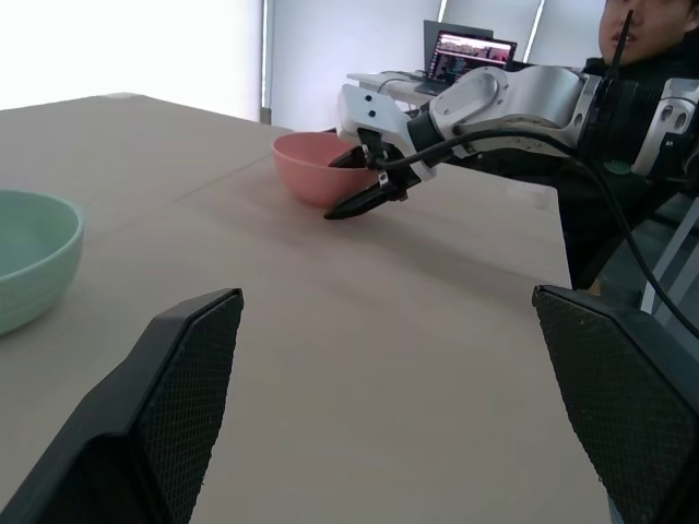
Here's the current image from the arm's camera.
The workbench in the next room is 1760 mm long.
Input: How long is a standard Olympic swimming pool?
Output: A standard Olympic swimming pool is 50 metres long.
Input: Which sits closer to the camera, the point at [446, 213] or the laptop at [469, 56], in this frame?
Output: the point at [446, 213]
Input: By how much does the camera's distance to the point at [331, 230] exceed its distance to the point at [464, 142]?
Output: about 6.5 cm
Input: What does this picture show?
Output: It shows a robot arm reaching to a pink bowl on a table, seen from between the jaws of another gripper.
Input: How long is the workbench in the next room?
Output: 1760 mm
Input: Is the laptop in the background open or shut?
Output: Open
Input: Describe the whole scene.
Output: A white and black robot arm reaches over a large pale table and has its gripper at a pink bowl, while a green bowl sits at the left. Two dark gripper jaws frame the near edge of the view. In the background there is a person in dark clothing and a laptop on a white desk.
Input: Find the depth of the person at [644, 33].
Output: about 84.5 cm
